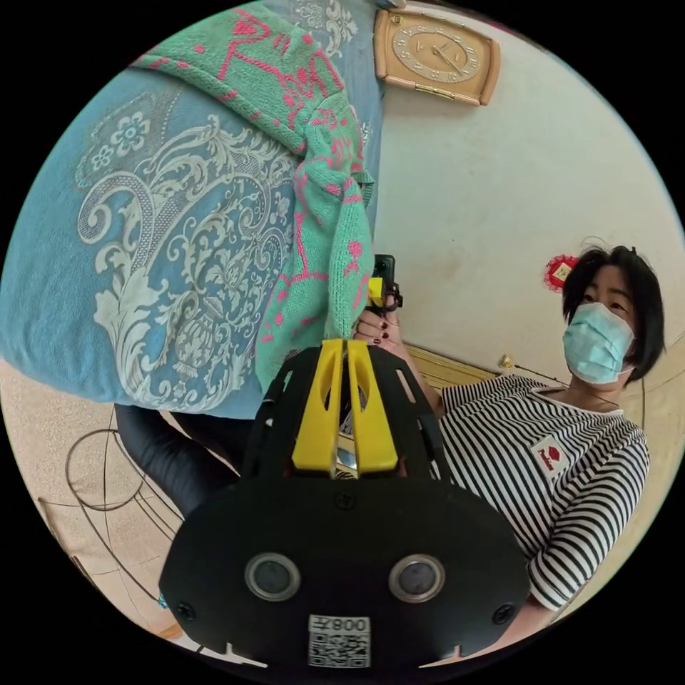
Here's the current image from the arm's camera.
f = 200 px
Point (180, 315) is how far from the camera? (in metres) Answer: 0.180 m
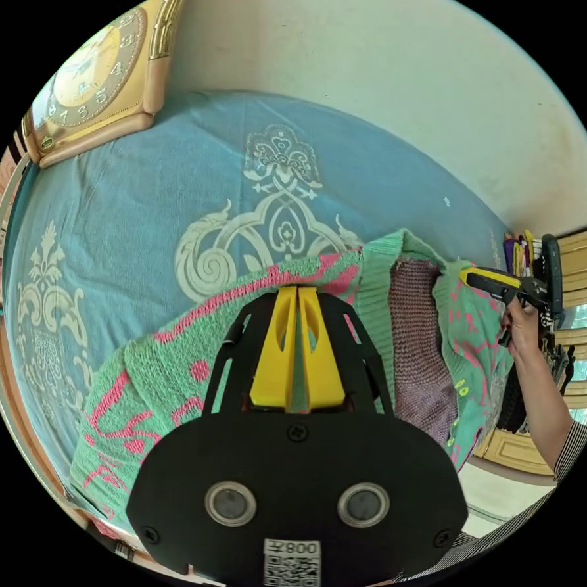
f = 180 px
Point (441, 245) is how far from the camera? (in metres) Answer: 0.309 m
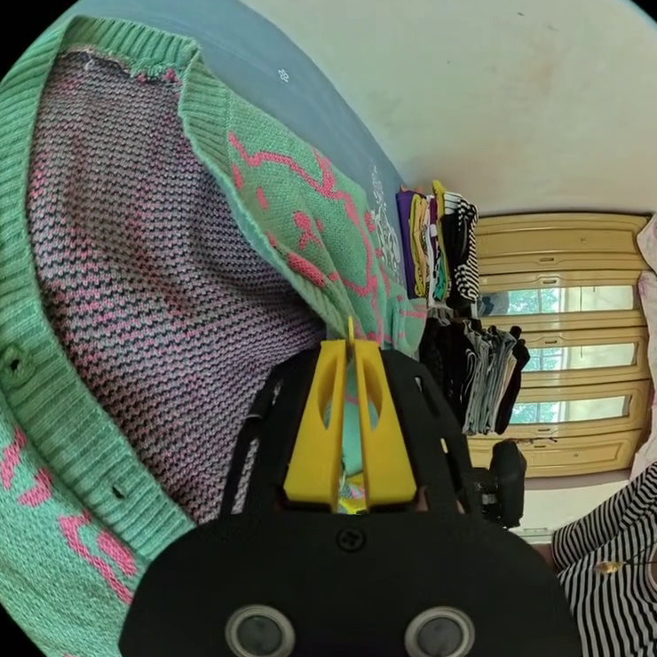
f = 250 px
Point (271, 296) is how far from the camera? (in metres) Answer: 0.214 m
